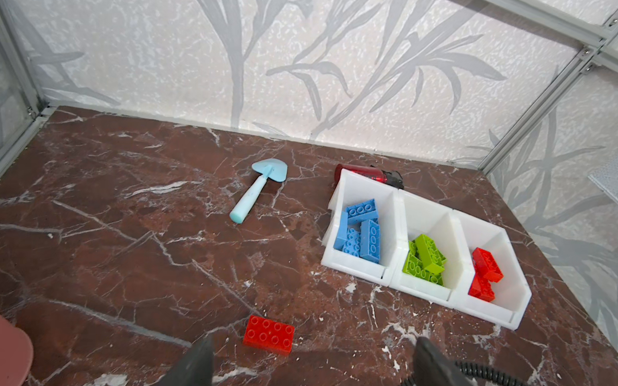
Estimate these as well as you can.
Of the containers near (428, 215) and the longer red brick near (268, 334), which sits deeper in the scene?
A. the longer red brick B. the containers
B
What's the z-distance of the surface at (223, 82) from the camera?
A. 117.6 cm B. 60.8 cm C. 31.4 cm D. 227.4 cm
B
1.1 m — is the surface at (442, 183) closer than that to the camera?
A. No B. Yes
B
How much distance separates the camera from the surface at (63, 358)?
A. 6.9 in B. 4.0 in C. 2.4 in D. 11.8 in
D
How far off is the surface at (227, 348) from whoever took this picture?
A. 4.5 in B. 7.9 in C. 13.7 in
C
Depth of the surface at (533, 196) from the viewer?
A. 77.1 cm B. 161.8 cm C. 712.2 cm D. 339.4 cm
A
